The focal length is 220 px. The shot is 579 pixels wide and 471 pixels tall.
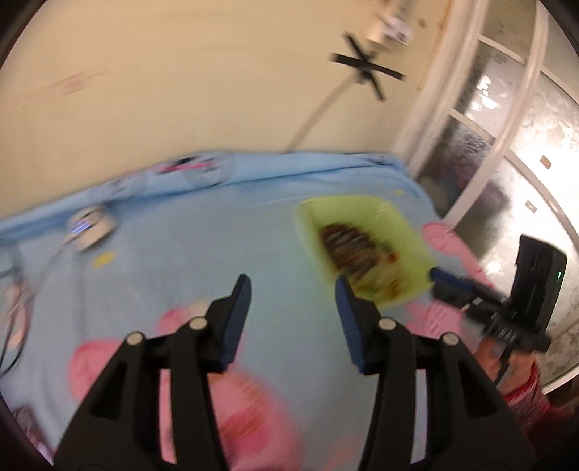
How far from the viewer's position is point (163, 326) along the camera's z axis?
0.187 meters

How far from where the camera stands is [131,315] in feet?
0.595

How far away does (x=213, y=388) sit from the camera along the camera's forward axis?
0.160m

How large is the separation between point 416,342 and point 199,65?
355mm

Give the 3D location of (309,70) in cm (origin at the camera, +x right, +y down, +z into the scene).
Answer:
(2.9, -27.0, 30.9)

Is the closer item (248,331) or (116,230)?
(248,331)

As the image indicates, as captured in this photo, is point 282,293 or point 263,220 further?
point 263,220

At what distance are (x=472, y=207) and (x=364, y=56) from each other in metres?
0.459

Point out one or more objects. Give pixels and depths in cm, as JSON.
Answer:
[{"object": "blue sheet", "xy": [181, 254], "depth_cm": 25.2}]

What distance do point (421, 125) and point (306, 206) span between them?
1.608 ft

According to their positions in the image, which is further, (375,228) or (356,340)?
(375,228)

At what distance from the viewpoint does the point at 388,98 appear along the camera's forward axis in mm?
434

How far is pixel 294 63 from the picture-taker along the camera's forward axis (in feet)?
0.945

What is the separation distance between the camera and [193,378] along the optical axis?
0.049 metres

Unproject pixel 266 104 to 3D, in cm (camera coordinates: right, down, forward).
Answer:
(-4.4, -20.6, 32.4)

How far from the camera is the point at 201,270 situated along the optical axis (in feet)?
0.803

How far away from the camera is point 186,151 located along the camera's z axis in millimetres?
313

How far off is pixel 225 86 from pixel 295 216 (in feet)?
0.752
